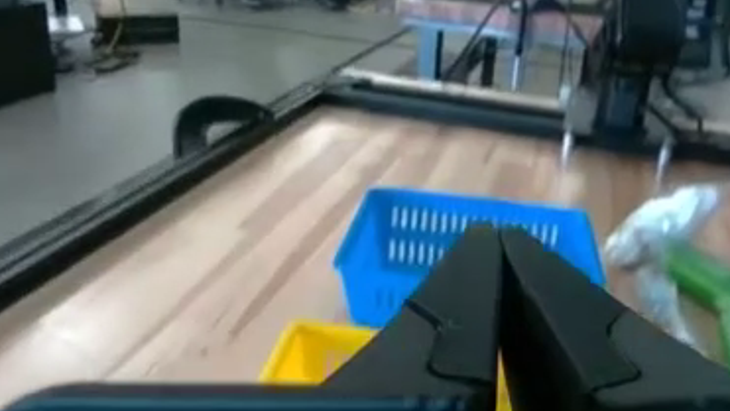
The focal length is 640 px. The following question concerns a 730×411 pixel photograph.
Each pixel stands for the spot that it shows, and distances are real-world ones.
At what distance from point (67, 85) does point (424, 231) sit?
3.727m

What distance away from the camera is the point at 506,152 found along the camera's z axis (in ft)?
2.343

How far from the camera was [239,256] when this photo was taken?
0.491m

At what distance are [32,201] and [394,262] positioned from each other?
2.290 meters

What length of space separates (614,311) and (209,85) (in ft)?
12.473

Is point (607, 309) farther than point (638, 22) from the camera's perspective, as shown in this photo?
No

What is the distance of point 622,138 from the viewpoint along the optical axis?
0.715 meters

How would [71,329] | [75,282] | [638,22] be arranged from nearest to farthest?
[71,329] → [75,282] → [638,22]

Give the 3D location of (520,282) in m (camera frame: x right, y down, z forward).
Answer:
(0.020, 0.010, 0.081)

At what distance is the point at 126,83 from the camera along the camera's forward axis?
12.258 ft

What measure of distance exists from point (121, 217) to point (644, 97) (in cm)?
55.5

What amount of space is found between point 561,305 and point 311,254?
428mm

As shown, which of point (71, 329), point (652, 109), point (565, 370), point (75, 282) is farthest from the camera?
point (652, 109)

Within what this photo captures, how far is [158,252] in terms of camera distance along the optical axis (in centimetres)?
49.3

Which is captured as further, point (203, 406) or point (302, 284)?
point (302, 284)

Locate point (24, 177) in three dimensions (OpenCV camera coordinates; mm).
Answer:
(-1301, -114, 2606)

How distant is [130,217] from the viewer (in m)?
0.526

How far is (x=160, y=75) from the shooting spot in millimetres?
3844

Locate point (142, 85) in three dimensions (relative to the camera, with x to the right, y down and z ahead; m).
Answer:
(-1.248, -0.688, 3.728)

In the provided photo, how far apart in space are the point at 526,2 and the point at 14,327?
1627 mm

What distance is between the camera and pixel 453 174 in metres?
0.654

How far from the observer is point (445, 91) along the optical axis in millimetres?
879

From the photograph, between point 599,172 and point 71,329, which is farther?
point 599,172
